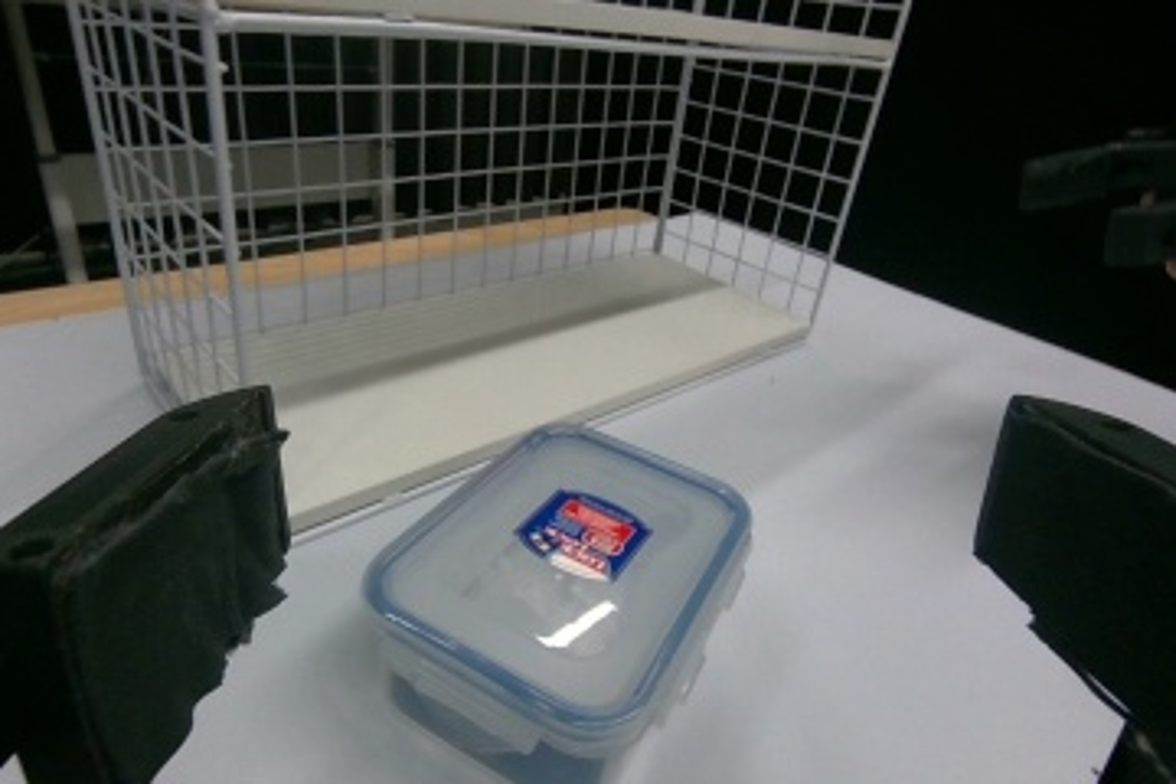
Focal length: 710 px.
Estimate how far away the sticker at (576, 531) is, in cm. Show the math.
Real span ≈ 3.4 cm
Endpoints: (537, 512), (628, 557)
Apparent span = √((628 - 537)² + (557 - 512)²) = 102 px
Distance = focal length · real span / apparent span = 710 · 3.4 / 102 = 23.7 cm
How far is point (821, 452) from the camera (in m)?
0.392
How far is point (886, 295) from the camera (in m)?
0.631
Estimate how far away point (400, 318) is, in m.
0.438
